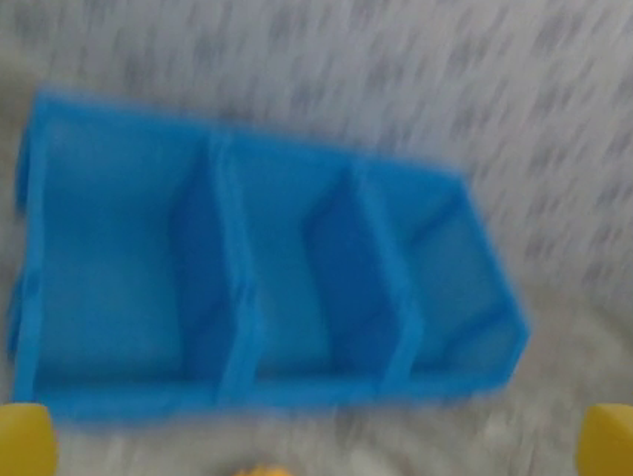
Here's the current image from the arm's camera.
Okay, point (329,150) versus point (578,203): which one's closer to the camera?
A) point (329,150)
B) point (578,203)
A
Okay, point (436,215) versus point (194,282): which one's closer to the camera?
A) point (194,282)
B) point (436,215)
A
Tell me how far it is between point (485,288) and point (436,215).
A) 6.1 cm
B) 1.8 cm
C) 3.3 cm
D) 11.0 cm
D
